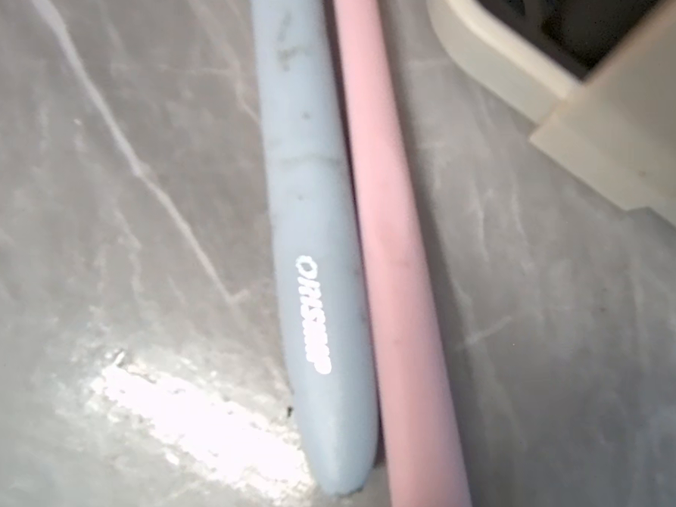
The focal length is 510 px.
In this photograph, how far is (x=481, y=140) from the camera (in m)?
0.089

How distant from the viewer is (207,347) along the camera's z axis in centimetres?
10.2

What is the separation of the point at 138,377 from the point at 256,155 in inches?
1.75

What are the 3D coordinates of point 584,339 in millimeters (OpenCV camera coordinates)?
(46, 15, 86)

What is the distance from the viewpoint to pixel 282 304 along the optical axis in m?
0.092

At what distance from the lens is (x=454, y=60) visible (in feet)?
0.281

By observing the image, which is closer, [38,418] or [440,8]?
[440,8]

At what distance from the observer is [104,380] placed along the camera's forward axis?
0.349 feet

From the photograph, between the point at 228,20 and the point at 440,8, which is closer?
the point at 440,8

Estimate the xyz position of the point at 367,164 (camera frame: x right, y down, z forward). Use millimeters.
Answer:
(6, -14, 89)

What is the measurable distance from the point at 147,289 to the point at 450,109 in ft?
0.205

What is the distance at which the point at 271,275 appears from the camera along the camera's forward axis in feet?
0.323

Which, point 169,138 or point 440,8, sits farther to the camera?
point 169,138

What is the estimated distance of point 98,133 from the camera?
4.07 inches

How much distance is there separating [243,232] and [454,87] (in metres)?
0.045

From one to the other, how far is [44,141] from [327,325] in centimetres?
5.8

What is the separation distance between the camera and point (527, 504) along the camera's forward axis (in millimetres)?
90
